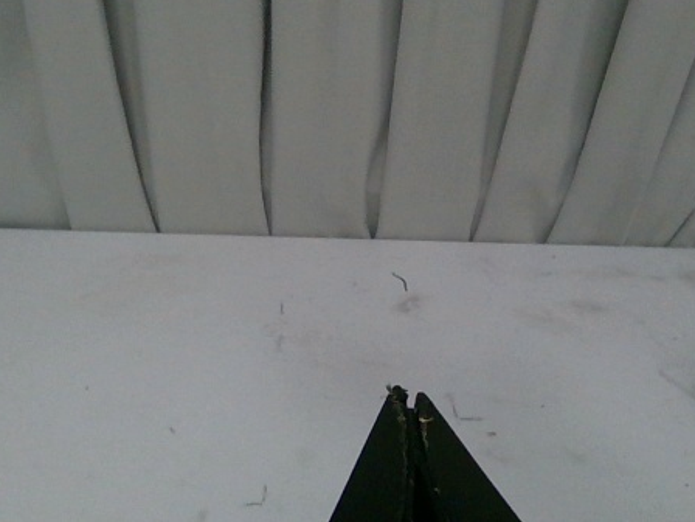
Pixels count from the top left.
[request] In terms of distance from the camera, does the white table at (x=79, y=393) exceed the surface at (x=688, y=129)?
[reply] Nope
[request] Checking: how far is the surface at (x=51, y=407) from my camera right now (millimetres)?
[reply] 453 millimetres
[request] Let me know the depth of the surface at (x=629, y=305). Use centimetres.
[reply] 60.1 centimetres
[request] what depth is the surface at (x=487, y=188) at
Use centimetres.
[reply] 65.4 centimetres
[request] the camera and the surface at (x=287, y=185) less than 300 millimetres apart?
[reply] Nope
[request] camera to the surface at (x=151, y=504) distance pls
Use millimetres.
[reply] 384 millimetres
